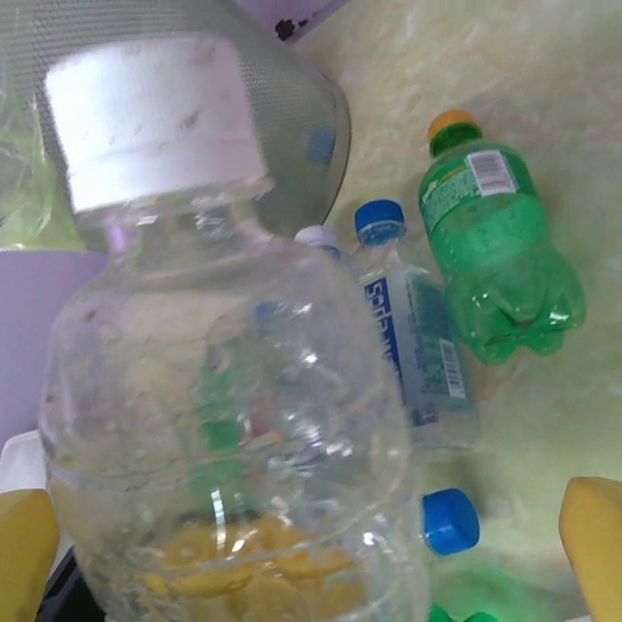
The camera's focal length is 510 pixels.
**Question:** width of the green bottle at <515, 292> more than 2 cm? True or false?
**Answer:** true

**Question:** Which direction, right or left, would a robot push the blue-capped bottle at <407, 301> to get it to the green bottle at <515, 292>?
**Answer:** right

